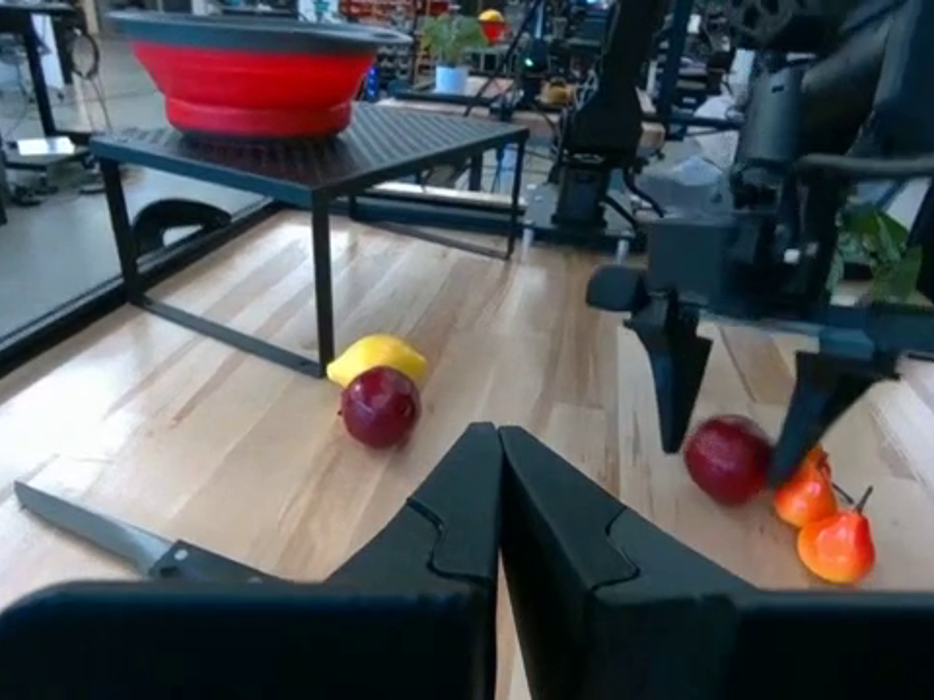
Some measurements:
What translation, in m, carries the fingertip point onto the red apple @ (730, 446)? Express it along the camera axes: x forward, y left, z up.
(0.239, -0.152, -0.032)
